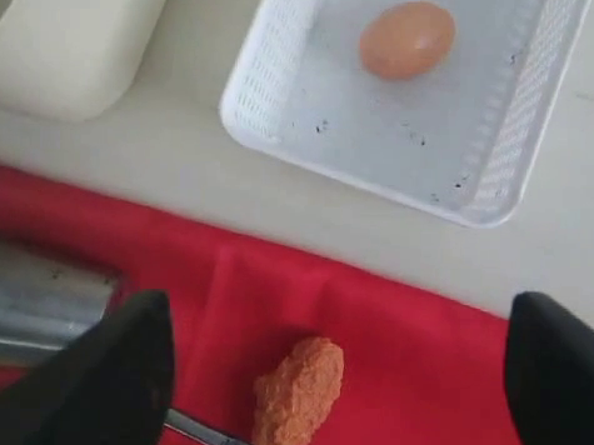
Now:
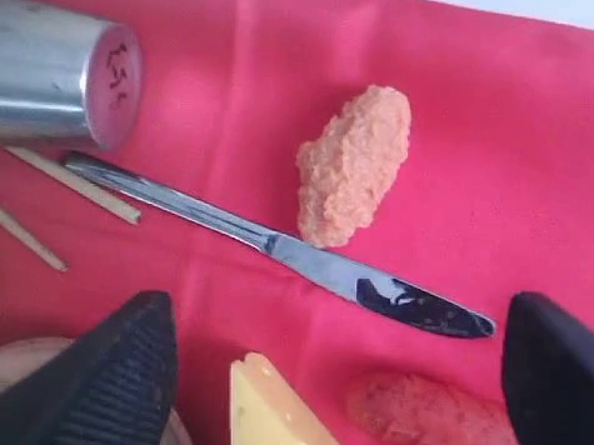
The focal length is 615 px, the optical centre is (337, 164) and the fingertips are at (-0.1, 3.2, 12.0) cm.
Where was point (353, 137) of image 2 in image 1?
[301, 382]
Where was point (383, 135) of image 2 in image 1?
[323, 381]
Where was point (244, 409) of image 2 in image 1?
out of view
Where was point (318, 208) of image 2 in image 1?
[270, 434]
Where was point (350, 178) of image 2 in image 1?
[297, 414]
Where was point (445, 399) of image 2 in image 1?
out of view
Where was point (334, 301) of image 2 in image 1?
out of view
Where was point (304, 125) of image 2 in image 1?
[261, 362]
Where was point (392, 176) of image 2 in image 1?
[327, 410]
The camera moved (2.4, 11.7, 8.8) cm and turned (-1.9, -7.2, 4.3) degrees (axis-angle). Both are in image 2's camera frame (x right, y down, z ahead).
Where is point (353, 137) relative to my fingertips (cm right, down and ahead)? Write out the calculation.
Same point in image 1: (301, 382)
Lens distortion: small
With the camera's turn undone = (301, 382) rotated by (1.9, 7.2, -4.3) degrees = (394, 359)
Disparity in y = 359 − 137 = 222 px
Pixels from centre = 359 − 164 = 195 px
Depth = (focal length × move down − pixels from centre × move ahead) / disparity = (615 × 11.7 − 195 × 8.8) / 222 = (7195.5 − 1716) / 222 = 5479.5 / 222 = 24.7 cm
Right of the camera = (x − centre x) × depth / focal length = (353 − 337) × 24.7 / 615 = 0.6 cm
Down from the camera = (y − centre y) × depth / focal length = (137 − 164) × 24.7 / 615 = -1.1 cm
Offset = (right, down, depth) − fingertips = (0.6, -1.1, 24.7) − (-0.1, 3.2, 12.0) = (0.7, -4.3, 12.7) cm
Between the fingers? no
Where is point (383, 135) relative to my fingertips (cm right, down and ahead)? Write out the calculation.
Same point in image 1: (323, 381)
Lens distortion: small
With the camera's turn undone = (323, 381) rotated by (1.9, 7.2, -4.3) degrees = (416, 357)
Disparity in y = 357 − 135 = 222 px
Pixels from centre = 357 − 164 = 193 px
Depth = (focal length × move down − pixels from centre × move ahead) / disparity = (615 × 11.7 − 193 × 8.8) / 222 = (7195.5 − 1698.4) / 222 = 5497.1 / 222 = 24.8 cm
Right of the camera = (x − centre x) × depth / focal length = (383 − 337) × 24.8 / 615 = 1.9 cm
Down from the camera = (y − centre y) × depth / focal length = (135 − 164) × 24.8 / 615 = -1.2 cm
Offset = (right, down, depth) − fingertips = (1.9, -1.2, 24.8) − (-0.1, 3.2, 12.0) = (2.0, -4.4, 12.8) cm
Between the fingers? no
